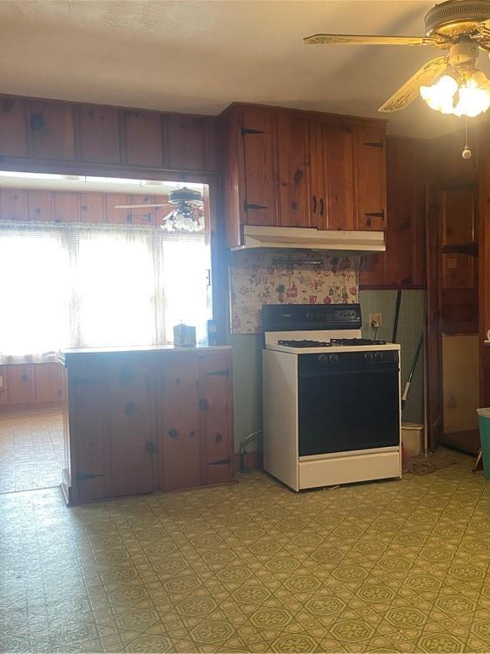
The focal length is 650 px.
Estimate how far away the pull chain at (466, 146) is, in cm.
257.0
